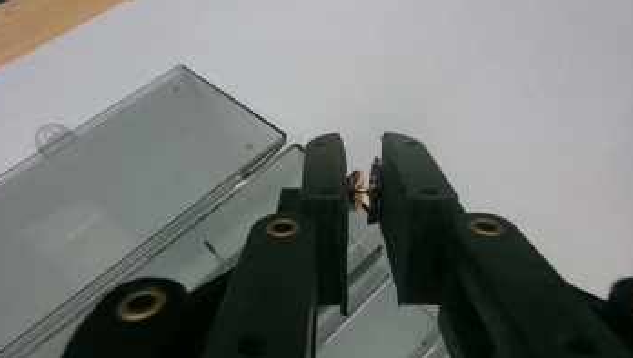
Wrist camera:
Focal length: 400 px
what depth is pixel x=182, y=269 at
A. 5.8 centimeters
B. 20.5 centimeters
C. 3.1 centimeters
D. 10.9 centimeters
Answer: B
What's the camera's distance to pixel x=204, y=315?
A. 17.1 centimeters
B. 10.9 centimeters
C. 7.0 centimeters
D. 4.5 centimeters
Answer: C
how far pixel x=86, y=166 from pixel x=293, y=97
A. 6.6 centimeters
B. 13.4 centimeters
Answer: B
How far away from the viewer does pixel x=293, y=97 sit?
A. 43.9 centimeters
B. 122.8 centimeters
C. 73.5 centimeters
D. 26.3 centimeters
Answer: D
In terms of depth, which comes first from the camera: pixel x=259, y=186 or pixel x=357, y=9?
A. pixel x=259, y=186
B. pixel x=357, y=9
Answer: A
